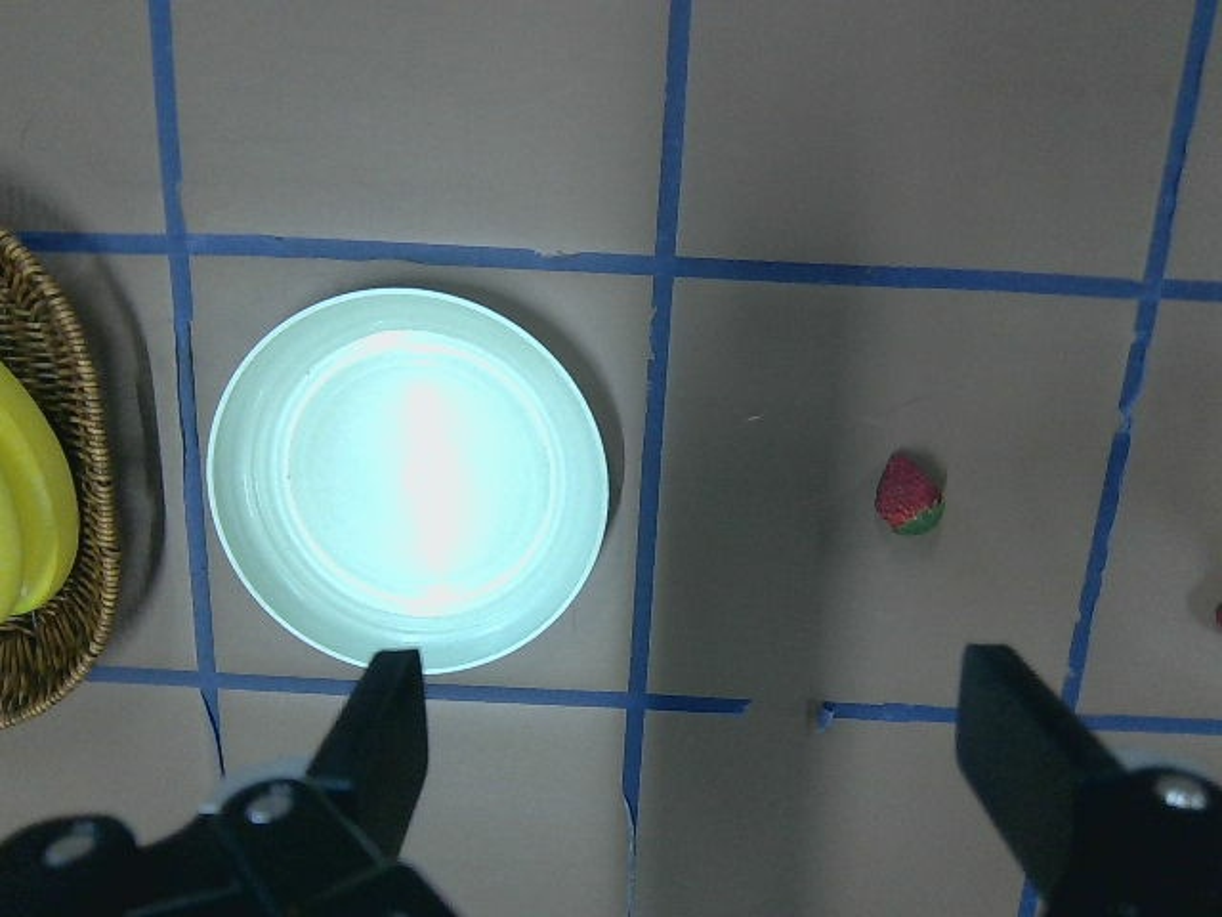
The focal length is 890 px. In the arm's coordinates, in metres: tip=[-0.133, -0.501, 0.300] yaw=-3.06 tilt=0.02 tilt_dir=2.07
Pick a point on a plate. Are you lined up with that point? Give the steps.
Plate: at (409, 459)
Where the gripper would land: (658, 399)
Error right in the picture ~ -0.128 m
Error up in the picture ~ -0.028 m
Picture right, in the arm's axes = (cos(yaw), sin(yaw)) = (cos(-3.06), sin(-3.06)) = (-0.997, -0.082)
Picture up, in the arm's axes = (-sin(yaw), cos(yaw)) = (0.082, -0.997)
Move = error right * picture right + error up * picture up = -0.128 * (-0.997, -0.082) + (-0.028) * (0.082, -0.997) = (0.125, 0.038) m
Target = tip + move = (-0.133, -0.501) + (0.125, 0.038) = (-0.008, -0.463) m
Distance to move = sqrt(0.125**2 + 0.038**2) = 0.131 m
Lined up (within 0.02 m)? 0.131 >= 0.02, so no
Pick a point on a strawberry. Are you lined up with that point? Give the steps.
Strawberry: at (909, 505)
Where the gripper would land: (658, 399)
Error right in the picture ~ 0.121 m
Error up in the picture ~ -0.050 m
Picture right, in the arm's axes = (cos(yaw), sin(yaw)) = (cos(-3.06), sin(-3.06)) = (-0.997, -0.082)
Picture up, in the arm's axes = (-sin(yaw), cos(yaw)) = (0.082, -0.997)
Move = error right * picture right + error up * picture up = 0.121 * (-0.997, -0.082) + (-0.050) * (0.082, -0.997) = (-0.125, 0.040) m
Target = tip + move = (-0.133, -0.501) + (-0.125, 0.040) = (-0.258, -0.461) m
Distance to move = sqrt((-0.125)**2 + 0.040**2) = 0.131 m
Lined up (within 0.02 m)? 0.131 >= 0.02, so no
